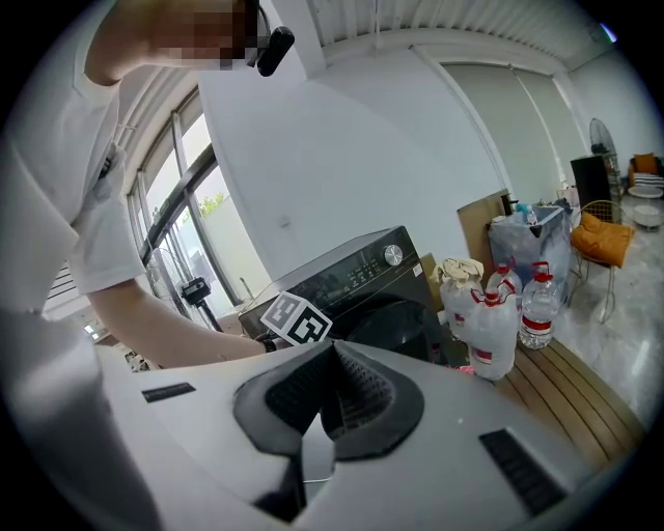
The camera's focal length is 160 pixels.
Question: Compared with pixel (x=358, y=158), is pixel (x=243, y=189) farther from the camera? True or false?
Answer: true

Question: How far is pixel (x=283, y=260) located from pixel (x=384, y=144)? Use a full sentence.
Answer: Pixel (x=283, y=260) and pixel (x=384, y=144) are 128.8 cm apart.

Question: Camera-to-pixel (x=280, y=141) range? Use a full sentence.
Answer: Pixel (x=280, y=141) has a depth from the camera of 111.0 cm.

